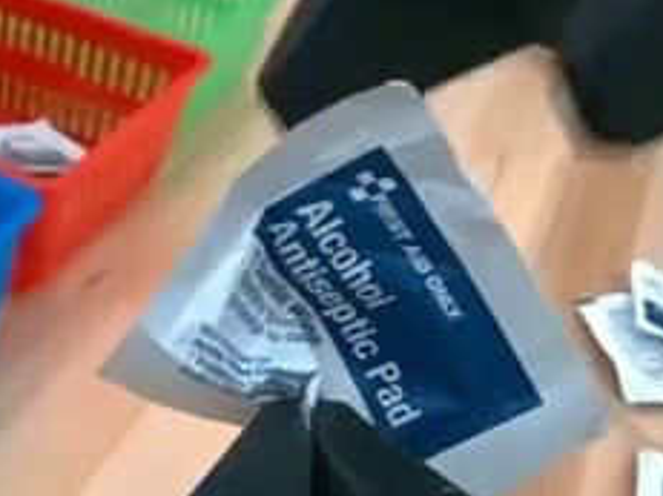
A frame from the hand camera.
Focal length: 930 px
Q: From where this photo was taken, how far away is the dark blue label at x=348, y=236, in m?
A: I'd say 0.10 metres.
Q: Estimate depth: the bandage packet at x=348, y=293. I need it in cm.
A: About 10 centimetres.
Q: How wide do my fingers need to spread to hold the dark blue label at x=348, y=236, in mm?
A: Around 17 millimetres across.
